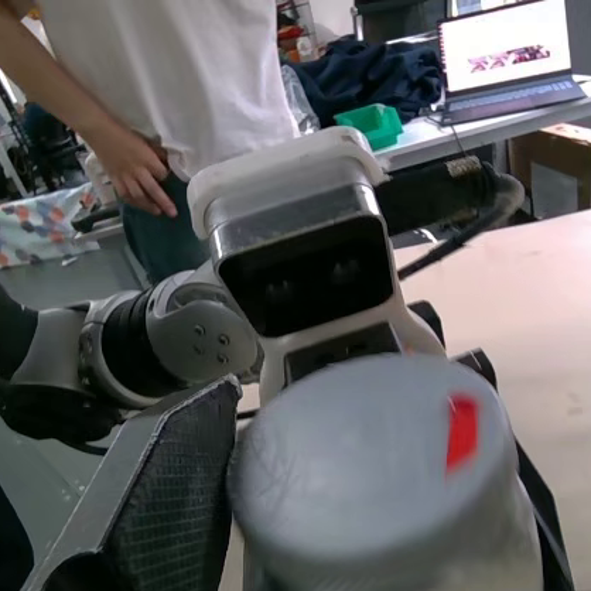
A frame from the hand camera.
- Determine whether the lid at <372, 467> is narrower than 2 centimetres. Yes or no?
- No.
